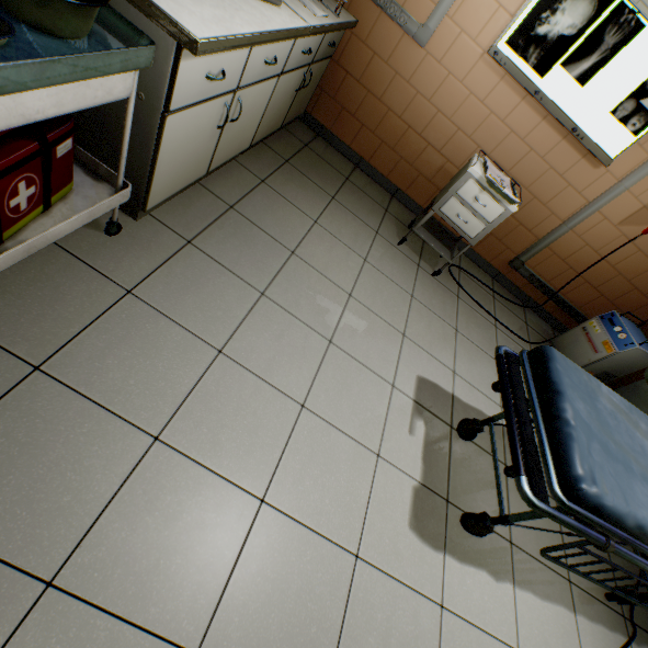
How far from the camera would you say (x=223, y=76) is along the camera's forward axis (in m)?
1.63

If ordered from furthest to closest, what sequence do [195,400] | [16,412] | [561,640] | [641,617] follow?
[641,617] → [561,640] → [195,400] → [16,412]

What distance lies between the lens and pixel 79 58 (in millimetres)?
935

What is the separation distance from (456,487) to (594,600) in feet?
3.83

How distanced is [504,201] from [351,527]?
255cm

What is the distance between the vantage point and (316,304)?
7.46 feet

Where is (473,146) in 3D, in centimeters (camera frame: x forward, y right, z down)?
(339, 140, -167)

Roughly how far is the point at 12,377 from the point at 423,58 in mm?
3662

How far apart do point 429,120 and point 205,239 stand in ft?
8.34

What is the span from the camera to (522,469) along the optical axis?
140cm

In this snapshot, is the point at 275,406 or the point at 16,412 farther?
the point at 275,406

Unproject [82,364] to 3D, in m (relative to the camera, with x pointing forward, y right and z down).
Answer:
(1.35, -0.95, 0.16)

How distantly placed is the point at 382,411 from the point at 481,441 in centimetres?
87

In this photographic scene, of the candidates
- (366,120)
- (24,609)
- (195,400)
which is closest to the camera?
(24,609)

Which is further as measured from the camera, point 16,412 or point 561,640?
point 561,640

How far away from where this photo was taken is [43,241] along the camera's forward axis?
1.24 meters

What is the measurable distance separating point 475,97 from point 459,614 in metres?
3.74

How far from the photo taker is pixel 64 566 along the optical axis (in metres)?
1.03

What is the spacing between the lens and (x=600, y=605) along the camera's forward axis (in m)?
2.16

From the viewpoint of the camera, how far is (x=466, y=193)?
2.84m

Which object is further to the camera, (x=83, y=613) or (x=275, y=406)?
(x=275, y=406)

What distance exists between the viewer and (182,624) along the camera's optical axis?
1.10 m

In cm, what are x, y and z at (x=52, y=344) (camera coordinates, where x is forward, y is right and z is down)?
(134, -106, 8)
